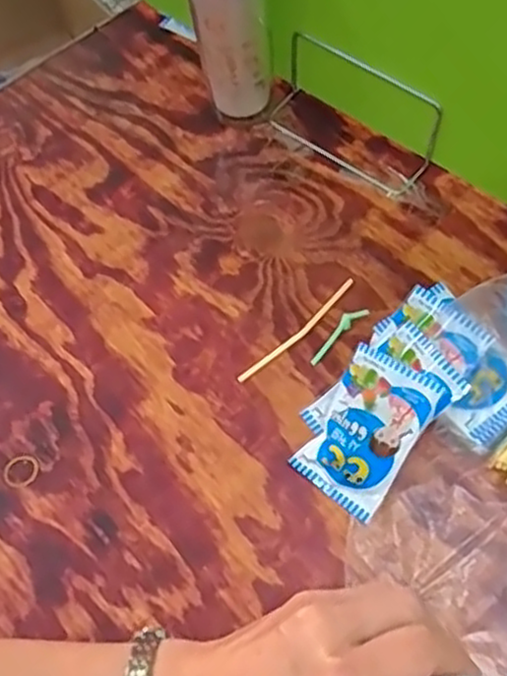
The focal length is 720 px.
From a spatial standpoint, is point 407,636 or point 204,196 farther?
point 204,196

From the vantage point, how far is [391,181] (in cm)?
61.5

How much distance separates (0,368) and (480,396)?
35.4 centimetres

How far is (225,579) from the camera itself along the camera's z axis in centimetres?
47.6

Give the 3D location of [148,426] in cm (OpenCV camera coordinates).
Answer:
(-7.6, 6.3, 52.4)

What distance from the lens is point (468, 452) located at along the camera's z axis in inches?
19.17

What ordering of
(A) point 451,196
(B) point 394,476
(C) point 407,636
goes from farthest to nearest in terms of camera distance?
1. (A) point 451,196
2. (B) point 394,476
3. (C) point 407,636

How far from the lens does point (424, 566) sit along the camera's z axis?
1.550 ft

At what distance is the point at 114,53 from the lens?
68.6 centimetres

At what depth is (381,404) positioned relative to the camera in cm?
48.4

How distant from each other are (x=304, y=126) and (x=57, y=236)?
0.247 metres

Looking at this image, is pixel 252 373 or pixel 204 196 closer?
pixel 252 373

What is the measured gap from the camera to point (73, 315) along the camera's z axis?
56.6cm

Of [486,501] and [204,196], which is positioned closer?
[486,501]

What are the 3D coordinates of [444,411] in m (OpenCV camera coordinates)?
(0.128, 0.049, 0.485)

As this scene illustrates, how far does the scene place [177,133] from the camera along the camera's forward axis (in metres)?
0.641

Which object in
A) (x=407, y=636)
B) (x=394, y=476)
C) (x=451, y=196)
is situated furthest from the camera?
(x=451, y=196)

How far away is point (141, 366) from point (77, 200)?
6.78 inches

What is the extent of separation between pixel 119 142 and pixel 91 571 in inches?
14.39

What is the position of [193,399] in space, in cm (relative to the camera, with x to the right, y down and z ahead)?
(-4.4, 4.4, 53.0)

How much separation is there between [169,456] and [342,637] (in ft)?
0.744

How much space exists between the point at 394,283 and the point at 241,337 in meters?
0.131

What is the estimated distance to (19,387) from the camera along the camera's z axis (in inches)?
21.35
